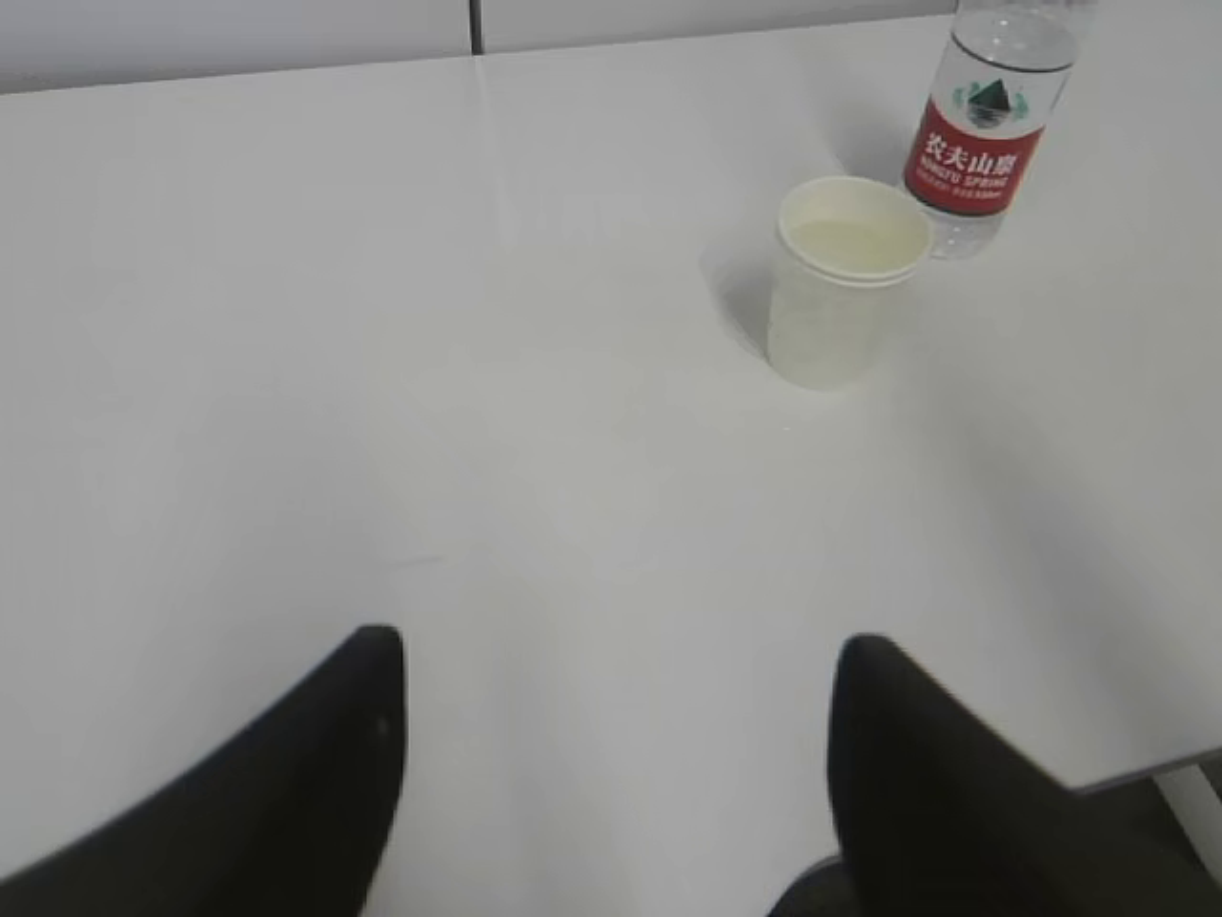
Sweeping upward from the bottom border of the picture, would the bottle located at 1012,52 be reached before the cup? Answer: no
Which edge of the photo, right or left, is the cup farther from? Answer: left
Rotating the image by a half turn, which half holds the cup, left or right? Answer: left
